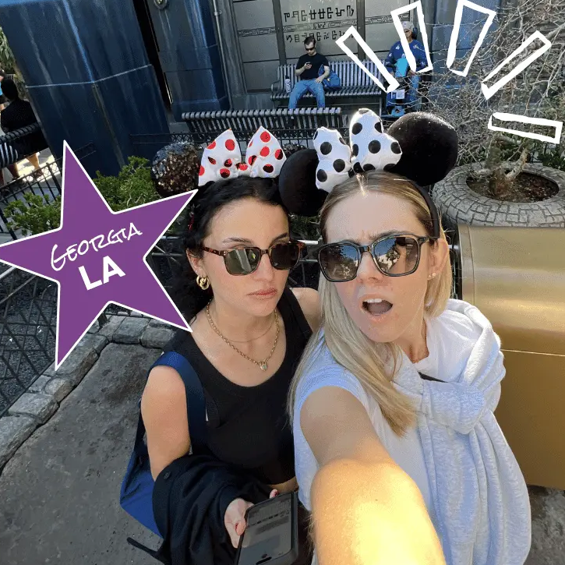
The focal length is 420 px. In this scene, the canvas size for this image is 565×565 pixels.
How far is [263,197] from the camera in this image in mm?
1674

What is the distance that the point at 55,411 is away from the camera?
12.7 ft

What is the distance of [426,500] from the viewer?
155cm

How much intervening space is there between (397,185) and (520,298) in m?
0.91

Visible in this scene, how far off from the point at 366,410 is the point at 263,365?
0.60 meters

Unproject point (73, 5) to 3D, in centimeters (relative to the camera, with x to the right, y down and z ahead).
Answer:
(-313, -415, 646)

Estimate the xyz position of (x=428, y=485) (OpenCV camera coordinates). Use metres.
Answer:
(0.54, 0.75, 1.52)

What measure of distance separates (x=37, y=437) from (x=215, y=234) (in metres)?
3.10

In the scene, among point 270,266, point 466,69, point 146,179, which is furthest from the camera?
point 146,179

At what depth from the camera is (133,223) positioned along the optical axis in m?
2.04

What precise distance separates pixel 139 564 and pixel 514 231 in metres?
2.98

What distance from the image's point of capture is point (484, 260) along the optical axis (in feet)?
6.51

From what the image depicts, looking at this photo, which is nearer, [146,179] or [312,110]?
[146,179]

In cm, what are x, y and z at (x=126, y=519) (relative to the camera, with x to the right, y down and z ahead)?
(-109, 165, 290)

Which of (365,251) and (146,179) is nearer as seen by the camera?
(365,251)

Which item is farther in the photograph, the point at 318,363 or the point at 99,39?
the point at 99,39

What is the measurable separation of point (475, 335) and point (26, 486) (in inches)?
136

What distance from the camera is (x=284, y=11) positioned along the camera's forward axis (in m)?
10.1

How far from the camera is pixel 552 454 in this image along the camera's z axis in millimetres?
2299

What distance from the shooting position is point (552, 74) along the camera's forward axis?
144 inches

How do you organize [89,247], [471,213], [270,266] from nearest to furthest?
[270,266] → [89,247] → [471,213]

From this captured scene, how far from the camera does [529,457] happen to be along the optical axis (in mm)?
2349

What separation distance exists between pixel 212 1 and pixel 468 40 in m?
5.98
